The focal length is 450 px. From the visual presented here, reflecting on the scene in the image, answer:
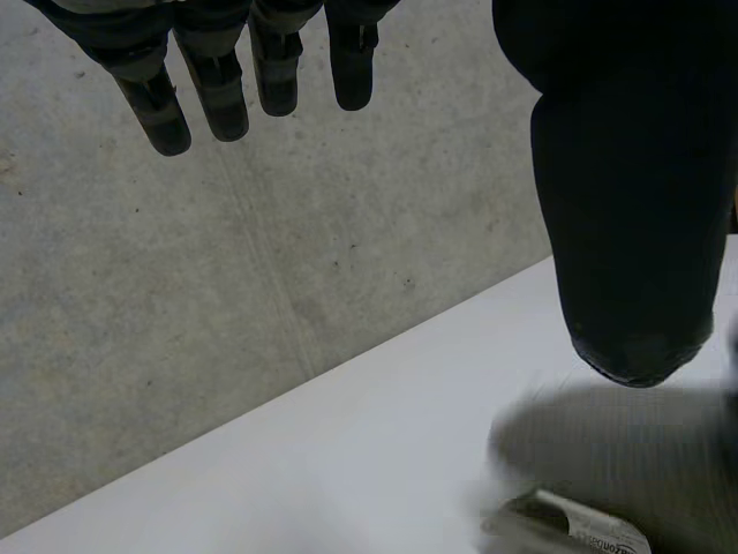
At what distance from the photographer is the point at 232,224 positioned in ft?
2.089

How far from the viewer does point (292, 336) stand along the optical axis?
27.05 inches

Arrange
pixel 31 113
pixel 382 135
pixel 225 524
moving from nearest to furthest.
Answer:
pixel 225 524, pixel 31 113, pixel 382 135

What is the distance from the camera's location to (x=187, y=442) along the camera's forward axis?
626 millimetres

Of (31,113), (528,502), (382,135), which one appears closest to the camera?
(528,502)

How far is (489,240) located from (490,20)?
401 mm

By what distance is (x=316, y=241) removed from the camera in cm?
69.4

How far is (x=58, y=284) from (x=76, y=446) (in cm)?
20.6

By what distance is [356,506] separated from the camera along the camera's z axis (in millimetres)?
398

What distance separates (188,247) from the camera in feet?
2.012

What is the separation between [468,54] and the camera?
798 mm

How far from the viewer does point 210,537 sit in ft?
1.373

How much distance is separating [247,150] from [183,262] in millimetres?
180

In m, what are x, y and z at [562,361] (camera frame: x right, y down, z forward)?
(0.228, 0.096, 0.536)

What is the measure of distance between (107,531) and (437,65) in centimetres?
80.6

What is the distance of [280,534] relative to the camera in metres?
0.392

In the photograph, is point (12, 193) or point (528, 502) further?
point (12, 193)

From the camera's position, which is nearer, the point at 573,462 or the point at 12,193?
the point at 573,462

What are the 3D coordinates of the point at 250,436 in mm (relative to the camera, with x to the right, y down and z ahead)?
(-155, 202, 585)

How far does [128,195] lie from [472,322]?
524 millimetres

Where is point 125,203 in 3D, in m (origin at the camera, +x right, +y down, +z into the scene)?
(-0.313, -0.099, 0.575)

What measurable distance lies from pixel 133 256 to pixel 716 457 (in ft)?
2.134

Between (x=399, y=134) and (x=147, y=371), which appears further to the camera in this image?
(x=399, y=134)
